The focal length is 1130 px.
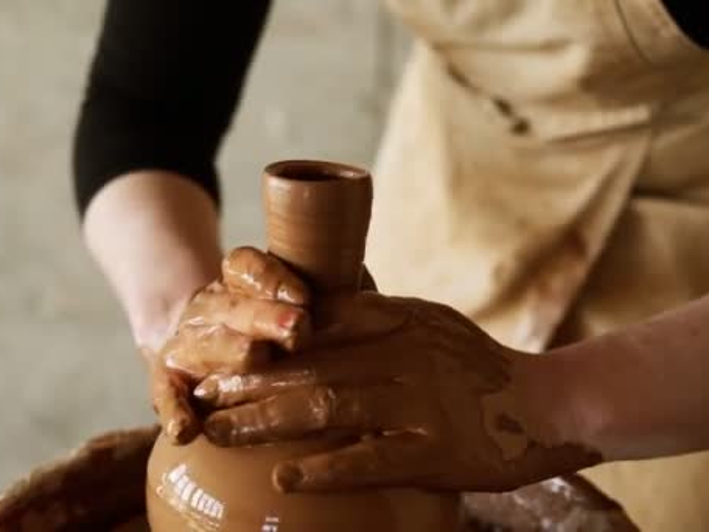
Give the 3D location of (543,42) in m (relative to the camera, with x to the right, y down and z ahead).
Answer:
(0.19, -0.22, 1.14)

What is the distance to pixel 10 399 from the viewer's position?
2394 millimetres

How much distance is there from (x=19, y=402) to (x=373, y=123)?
964 millimetres

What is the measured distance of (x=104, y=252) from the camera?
123 cm

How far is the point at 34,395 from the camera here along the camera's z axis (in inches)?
94.1

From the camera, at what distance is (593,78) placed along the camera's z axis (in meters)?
1.15

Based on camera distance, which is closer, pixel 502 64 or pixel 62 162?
pixel 502 64

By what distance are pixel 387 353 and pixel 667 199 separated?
2.01ft

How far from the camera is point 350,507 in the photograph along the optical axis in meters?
0.75

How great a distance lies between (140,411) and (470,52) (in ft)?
4.56

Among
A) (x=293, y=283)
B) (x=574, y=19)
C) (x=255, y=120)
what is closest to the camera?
(x=293, y=283)

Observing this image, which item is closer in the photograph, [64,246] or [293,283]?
[293,283]

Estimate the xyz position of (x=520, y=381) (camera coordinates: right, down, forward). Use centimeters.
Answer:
(12, 8, 80)

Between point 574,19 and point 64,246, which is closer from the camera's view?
point 574,19

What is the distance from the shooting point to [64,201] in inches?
88.8

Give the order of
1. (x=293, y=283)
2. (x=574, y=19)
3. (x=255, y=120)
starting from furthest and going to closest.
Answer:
(x=255, y=120) > (x=574, y=19) > (x=293, y=283)

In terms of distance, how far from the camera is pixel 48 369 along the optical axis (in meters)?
2.38

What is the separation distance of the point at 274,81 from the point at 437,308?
1439 millimetres

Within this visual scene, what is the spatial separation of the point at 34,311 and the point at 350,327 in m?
1.73

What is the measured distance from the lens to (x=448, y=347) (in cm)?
76

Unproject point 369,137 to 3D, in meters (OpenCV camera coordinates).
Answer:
(0.03, -0.24, 2.16)

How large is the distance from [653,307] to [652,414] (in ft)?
1.25

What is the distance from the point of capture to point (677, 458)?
3.71 feet
